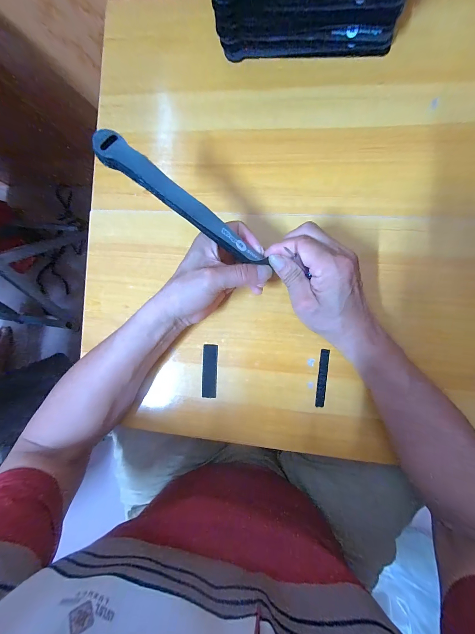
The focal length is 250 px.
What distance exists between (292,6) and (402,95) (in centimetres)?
16.2

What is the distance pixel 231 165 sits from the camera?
1.086ft

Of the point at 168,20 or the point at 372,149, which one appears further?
the point at 168,20

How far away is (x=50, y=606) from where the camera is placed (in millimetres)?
174

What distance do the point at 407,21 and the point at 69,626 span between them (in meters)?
0.670

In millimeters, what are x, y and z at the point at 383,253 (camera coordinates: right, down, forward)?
(178, -78, 304)

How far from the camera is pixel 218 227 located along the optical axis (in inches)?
9.68

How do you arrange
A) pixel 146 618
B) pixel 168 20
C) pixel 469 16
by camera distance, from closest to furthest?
pixel 146 618 → pixel 469 16 → pixel 168 20

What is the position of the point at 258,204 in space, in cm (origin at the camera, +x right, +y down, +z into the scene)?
(2.7, -14.7, 32.3)

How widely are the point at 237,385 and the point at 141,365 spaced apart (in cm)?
12.3

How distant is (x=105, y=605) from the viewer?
0.184 metres

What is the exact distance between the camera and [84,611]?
0.177 meters

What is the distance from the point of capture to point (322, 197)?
0.313m

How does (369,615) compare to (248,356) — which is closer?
(369,615)

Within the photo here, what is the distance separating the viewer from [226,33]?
302mm

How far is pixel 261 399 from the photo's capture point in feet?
1.063

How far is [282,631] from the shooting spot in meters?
0.187

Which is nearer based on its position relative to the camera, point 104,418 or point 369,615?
point 369,615

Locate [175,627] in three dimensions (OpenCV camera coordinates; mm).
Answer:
(-46, 229, 184)

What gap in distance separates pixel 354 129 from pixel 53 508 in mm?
545

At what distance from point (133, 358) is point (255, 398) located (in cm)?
16.0

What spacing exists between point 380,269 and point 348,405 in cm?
17.2

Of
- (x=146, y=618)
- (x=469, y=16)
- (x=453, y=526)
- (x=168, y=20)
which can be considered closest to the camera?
(x=146, y=618)
